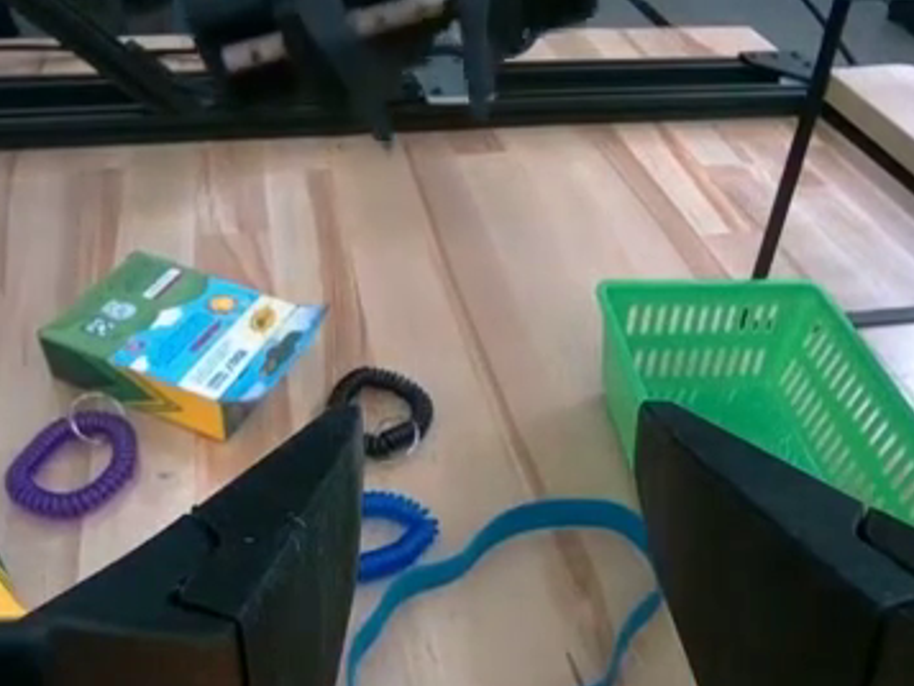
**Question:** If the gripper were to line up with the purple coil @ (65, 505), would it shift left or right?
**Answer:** left

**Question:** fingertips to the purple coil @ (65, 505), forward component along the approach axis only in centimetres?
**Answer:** 18.7

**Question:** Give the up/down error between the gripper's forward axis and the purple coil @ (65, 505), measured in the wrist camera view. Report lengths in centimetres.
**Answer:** down by 13.3

